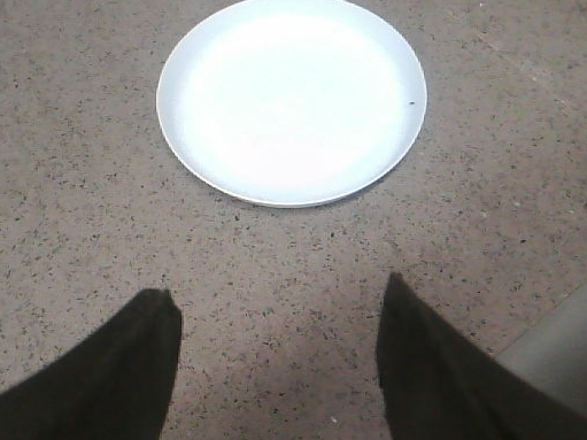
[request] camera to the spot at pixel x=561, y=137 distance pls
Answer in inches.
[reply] 15.1 in
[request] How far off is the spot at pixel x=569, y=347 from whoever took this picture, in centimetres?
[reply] 31.9 cm
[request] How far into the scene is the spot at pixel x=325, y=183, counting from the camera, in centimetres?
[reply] 36.5 cm
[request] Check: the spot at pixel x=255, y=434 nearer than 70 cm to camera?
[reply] Yes
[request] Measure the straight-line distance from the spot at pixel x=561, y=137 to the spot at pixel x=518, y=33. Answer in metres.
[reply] 0.097 m
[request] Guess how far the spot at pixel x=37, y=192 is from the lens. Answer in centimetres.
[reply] 37.2 cm
